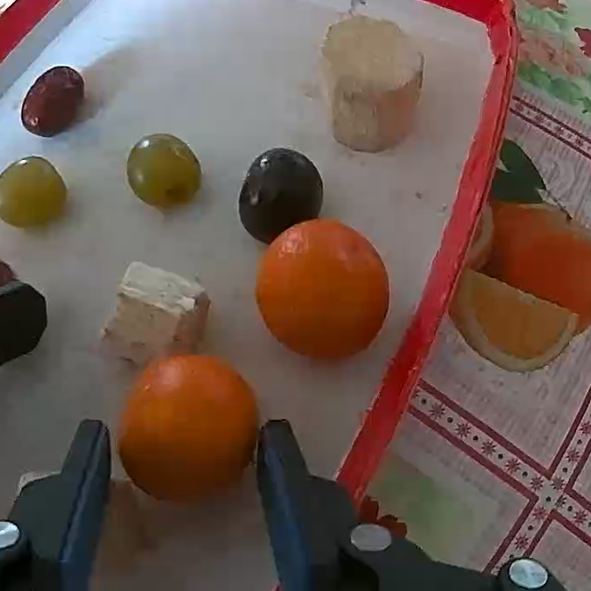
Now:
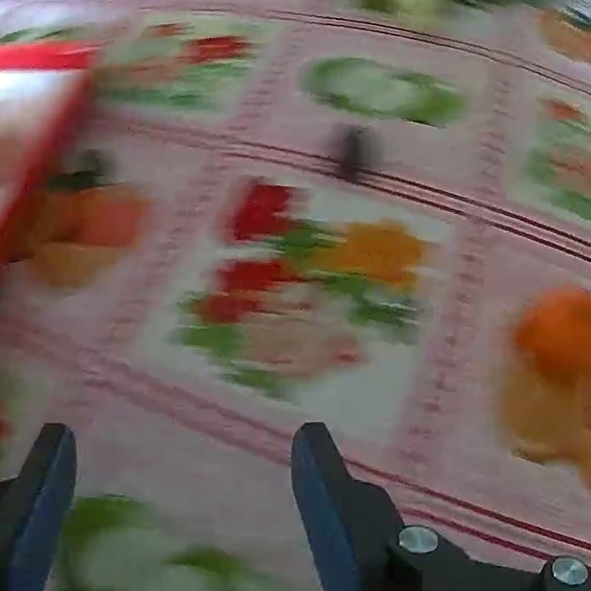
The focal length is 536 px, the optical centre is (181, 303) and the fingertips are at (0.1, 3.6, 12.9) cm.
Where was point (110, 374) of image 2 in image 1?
[566, 504]
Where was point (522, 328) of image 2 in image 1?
out of view
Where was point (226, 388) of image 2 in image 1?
out of view
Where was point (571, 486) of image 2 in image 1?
out of view
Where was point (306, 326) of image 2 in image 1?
out of view
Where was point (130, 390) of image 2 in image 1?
[586, 531]
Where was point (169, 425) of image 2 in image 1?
out of view
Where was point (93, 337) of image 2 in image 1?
[547, 444]
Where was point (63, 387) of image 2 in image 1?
[507, 514]
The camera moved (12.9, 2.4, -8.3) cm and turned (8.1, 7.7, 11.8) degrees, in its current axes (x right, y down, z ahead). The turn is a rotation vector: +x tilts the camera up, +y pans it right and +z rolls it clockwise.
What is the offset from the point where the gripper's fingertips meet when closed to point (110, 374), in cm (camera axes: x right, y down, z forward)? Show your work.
Same point in image 1: (566, 504)
Lens distortion: too large to triangulate
Depth ≈ 20.3 cm
Right of the camera = (x - centre x) × depth / focal length = (110 - 181) × 20.3 / 536 = -2.7 cm
Down from the camera = (y - centre y) × depth / focal length = (374 - 303) × 20.3 / 536 = 2.7 cm
Offset = (right, down, depth) - fingertips = (-2.7, 2.7, 20.3) - (0.1, 3.6, 12.9) = (-2.8, -0.9, 7.4) cm
Between the fingers? no
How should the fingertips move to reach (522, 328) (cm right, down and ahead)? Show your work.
Same point in image 1: out of view, so can't triangulate
Depth ≈ 17.4 cm
Right of the camera ≈ 13.0 cm
Down from the camera ≈ 0.9 cm
Offset = (right, down, depth) - fingertips = (13.0, 0.9, 17.4) - (0.1, 3.6, 12.9) = (12.9, -2.7, 4.5) cm
Between the fingers? no
